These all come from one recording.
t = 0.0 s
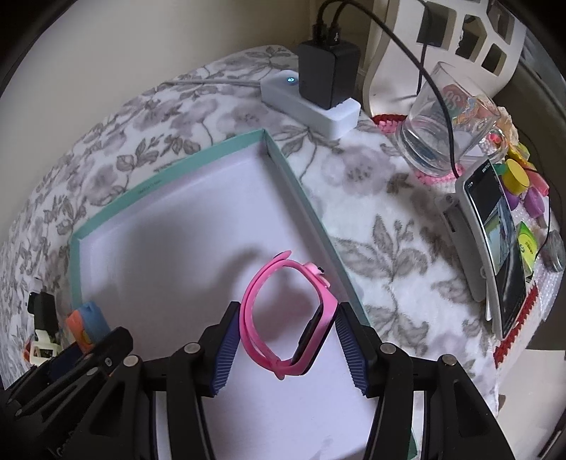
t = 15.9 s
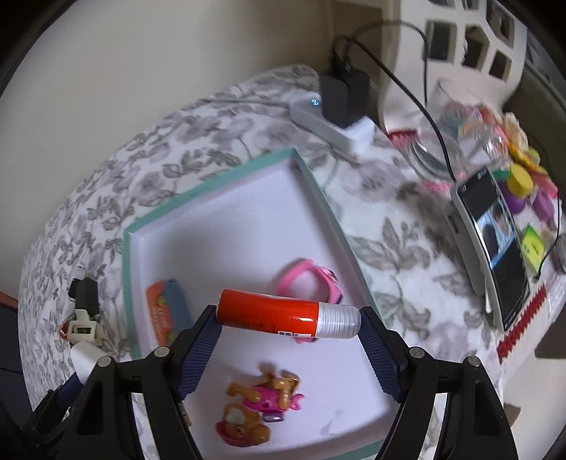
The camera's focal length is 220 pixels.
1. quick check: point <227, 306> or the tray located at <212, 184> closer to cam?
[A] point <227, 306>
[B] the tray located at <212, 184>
A
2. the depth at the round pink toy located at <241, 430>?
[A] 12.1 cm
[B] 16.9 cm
A
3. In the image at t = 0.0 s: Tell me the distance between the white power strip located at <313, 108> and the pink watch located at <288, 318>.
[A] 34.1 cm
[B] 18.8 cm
B
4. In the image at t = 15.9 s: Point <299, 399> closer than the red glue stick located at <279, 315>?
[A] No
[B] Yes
A
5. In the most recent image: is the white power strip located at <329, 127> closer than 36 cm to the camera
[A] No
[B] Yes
B
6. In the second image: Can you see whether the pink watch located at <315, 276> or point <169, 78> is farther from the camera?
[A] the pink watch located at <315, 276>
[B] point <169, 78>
B
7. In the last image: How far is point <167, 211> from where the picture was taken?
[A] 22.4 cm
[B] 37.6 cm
A
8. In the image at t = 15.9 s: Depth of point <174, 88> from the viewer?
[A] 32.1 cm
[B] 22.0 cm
A
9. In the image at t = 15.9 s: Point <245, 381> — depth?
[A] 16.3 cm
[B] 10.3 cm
A
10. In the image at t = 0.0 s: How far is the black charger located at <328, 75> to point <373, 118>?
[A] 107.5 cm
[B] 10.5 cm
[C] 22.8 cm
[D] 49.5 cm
B
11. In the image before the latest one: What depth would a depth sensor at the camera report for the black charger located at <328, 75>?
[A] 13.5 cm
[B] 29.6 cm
A
